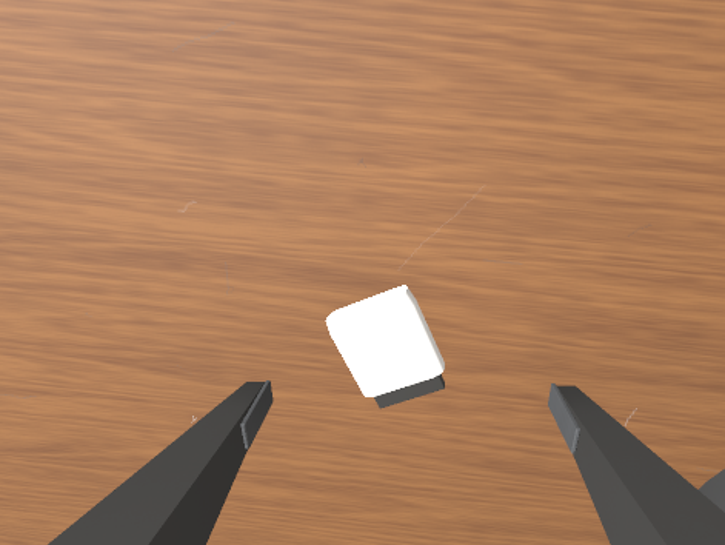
The distance from the camera to the point at (39, 211) is 0.16 metres.
Looking at the point at (167, 270) and the point at (125, 410), what sits nearer the lens is the point at (167, 270).
The segment joining the point at (125, 410) and the plug at (388, 347) has a length of 0.13 metres.
